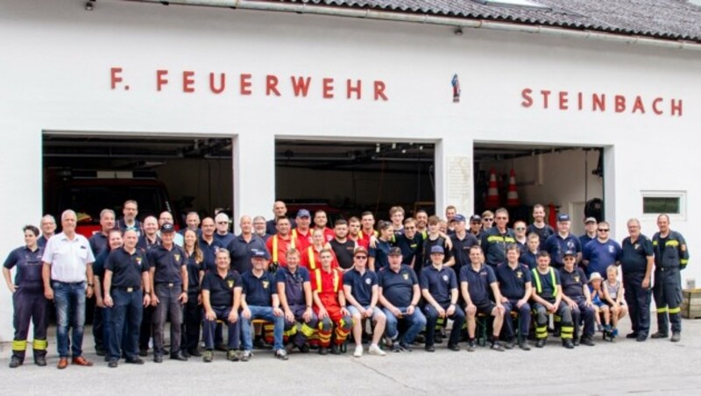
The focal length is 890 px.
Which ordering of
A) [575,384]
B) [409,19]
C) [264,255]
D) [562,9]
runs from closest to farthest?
[575,384]
[264,255]
[409,19]
[562,9]

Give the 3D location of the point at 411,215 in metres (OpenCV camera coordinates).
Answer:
(1.45, 0.41, 21.16)

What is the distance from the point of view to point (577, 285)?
1247cm

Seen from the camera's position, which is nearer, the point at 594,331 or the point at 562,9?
the point at 594,331

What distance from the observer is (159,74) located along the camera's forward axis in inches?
484

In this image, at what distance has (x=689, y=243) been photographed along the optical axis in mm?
15953

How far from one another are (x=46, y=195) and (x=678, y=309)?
33.0ft

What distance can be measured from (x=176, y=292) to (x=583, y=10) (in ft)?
34.4

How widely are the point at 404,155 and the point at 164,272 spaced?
8599 mm

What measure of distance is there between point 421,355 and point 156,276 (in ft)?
11.3

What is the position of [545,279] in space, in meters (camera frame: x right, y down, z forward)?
(2.69, 1.13, 12.29)

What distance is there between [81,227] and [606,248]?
26.0ft

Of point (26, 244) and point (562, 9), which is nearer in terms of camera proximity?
point (26, 244)

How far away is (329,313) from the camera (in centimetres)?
1141

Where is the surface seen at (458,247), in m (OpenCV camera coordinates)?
(1.52, 0.70, 12.50)

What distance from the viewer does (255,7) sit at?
12.3 metres

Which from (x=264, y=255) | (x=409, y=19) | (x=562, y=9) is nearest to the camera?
(x=264, y=255)

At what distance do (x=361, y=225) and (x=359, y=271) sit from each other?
108 cm

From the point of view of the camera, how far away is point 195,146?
15.2 meters

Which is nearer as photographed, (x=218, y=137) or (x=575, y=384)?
(x=575, y=384)

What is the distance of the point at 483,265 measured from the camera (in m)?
12.2

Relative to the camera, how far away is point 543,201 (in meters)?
18.5

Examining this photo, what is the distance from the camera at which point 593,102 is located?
601 inches
